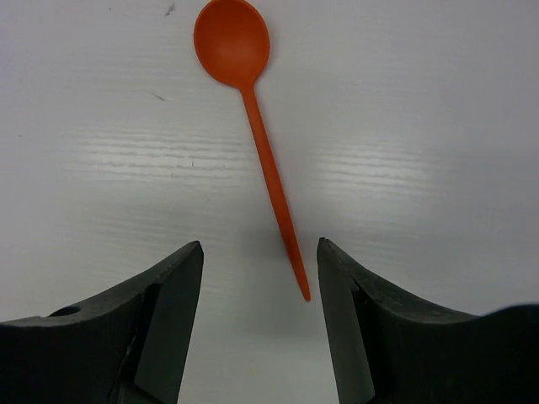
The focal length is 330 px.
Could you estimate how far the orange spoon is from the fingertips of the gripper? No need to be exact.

127 millimetres

